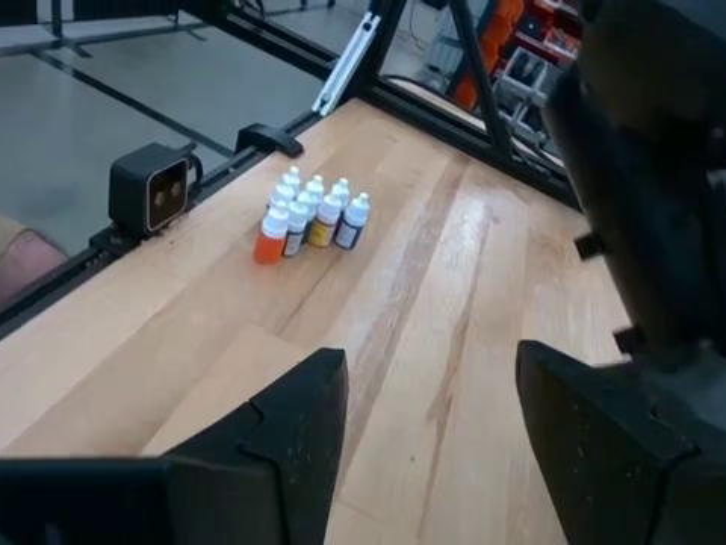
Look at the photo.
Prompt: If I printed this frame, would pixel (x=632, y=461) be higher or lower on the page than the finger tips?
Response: lower

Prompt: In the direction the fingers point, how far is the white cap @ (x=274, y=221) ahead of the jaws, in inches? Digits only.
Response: 9.2

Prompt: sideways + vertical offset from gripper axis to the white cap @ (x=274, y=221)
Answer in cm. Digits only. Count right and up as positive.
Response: [-8.8, -2.9]

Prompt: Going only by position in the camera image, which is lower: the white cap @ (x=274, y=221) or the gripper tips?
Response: the gripper tips

